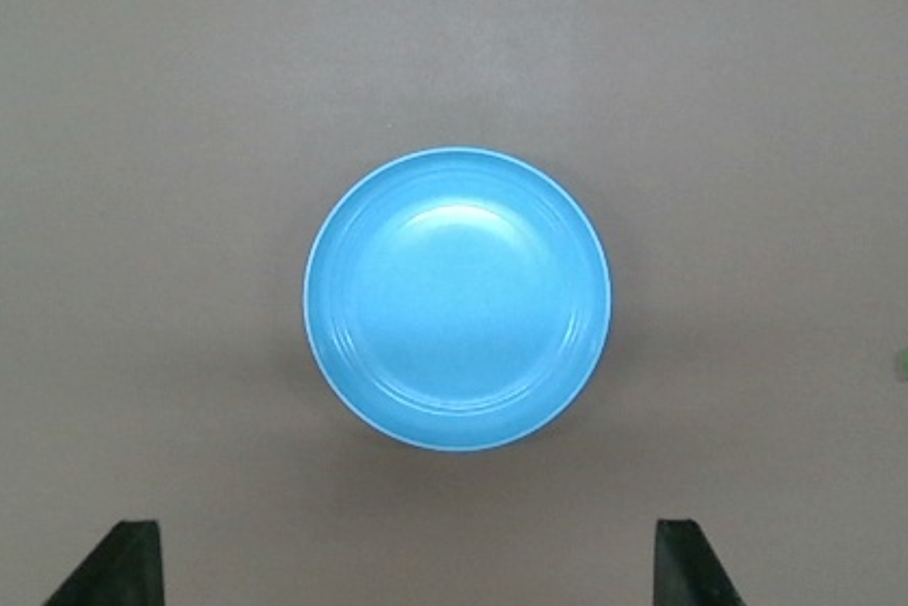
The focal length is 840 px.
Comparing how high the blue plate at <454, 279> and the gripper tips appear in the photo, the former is higher.
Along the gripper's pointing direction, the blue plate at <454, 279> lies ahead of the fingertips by 39 cm.
